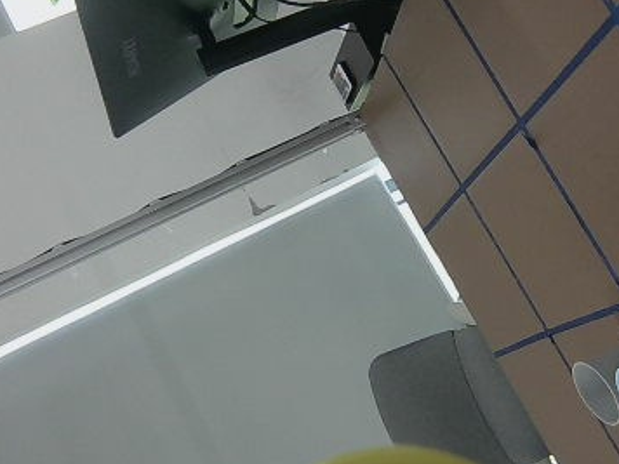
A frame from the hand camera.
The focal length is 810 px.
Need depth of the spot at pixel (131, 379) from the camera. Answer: About 249.4 cm from the camera.
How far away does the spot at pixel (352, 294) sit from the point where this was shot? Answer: The depth is 267.0 cm.
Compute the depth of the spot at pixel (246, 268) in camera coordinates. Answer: It's about 263.6 cm away.
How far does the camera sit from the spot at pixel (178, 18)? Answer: Maybe 112.3 cm.
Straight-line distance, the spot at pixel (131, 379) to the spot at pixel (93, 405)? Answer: It comes to 13.5 cm.
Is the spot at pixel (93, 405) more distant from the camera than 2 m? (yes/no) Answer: yes
